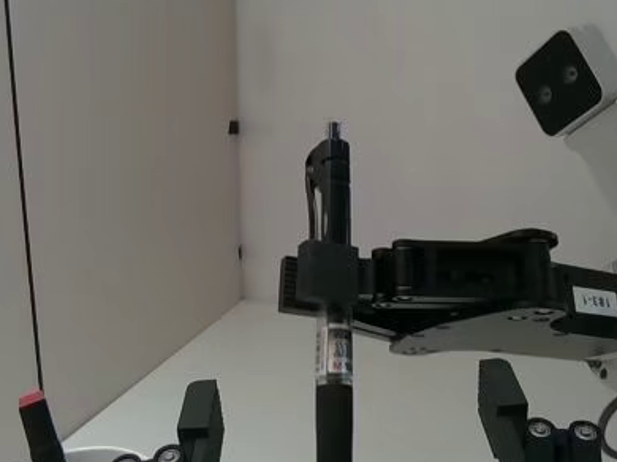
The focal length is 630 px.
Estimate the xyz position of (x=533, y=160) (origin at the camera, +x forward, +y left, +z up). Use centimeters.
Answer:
(75.7, -27.8, 8.7)

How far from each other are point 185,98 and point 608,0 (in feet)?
1.651

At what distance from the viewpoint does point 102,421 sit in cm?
60.8

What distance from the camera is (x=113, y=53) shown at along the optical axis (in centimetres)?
58.2

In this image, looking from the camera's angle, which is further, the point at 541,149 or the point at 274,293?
the point at 274,293

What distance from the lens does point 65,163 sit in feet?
1.769

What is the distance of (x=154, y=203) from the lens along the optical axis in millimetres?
679

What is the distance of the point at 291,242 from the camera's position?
0.874 metres

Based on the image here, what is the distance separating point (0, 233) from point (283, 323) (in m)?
0.440

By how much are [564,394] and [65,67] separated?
1.894 feet

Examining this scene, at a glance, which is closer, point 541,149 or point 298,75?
point 541,149

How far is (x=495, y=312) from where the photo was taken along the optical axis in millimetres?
202

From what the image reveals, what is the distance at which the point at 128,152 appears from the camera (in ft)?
2.054

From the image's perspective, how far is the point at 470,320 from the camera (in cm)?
21.0

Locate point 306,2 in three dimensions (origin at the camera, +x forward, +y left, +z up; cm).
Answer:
(78.7, 0.3, 29.6)

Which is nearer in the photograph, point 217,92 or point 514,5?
point 514,5

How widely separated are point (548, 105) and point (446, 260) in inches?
6.38
